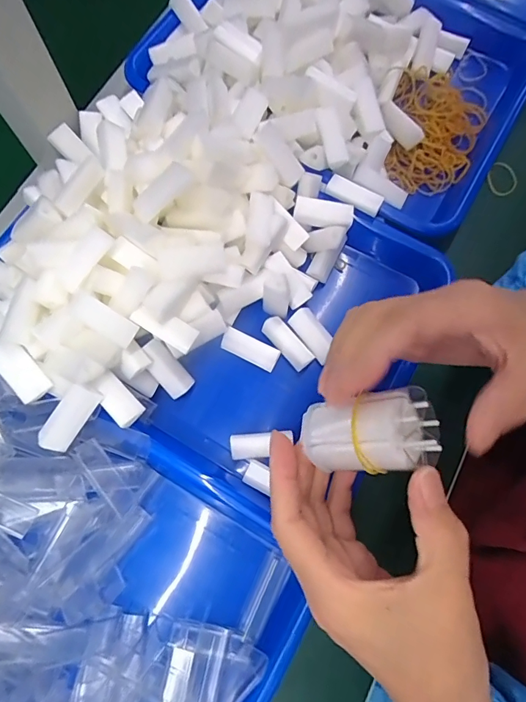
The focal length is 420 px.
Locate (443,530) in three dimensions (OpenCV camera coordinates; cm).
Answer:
(7.9, 7.9, 18.8)

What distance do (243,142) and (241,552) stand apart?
11.82 inches

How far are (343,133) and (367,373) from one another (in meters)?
0.233

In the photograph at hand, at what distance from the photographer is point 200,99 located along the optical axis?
0.346 metres

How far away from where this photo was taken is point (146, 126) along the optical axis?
1.035 ft

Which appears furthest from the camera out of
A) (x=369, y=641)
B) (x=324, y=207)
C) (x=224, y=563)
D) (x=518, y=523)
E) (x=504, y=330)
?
(x=324, y=207)

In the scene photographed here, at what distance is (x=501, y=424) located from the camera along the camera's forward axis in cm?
19.2

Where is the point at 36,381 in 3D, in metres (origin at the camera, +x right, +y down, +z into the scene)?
(-0.150, 0.020, 0.278)

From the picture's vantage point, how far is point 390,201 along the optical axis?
0.351 metres

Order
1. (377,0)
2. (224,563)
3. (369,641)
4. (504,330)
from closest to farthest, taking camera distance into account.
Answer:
(369,641) → (504,330) → (224,563) → (377,0)

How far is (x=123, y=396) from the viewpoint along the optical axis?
0.282 m

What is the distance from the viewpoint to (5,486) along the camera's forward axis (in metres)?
0.272

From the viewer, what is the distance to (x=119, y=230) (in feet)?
0.974

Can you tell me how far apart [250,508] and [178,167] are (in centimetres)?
23.1

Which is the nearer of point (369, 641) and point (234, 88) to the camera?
point (369, 641)

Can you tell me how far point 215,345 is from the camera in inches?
13.14

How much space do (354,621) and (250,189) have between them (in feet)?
0.937

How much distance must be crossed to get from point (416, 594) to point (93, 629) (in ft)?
0.701

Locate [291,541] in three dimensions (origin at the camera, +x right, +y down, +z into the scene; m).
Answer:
(0.014, 0.094, 0.210)

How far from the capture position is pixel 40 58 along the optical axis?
0.298 metres

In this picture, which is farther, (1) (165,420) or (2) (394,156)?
(2) (394,156)

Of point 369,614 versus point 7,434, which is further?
point 7,434

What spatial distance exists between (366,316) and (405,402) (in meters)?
0.048
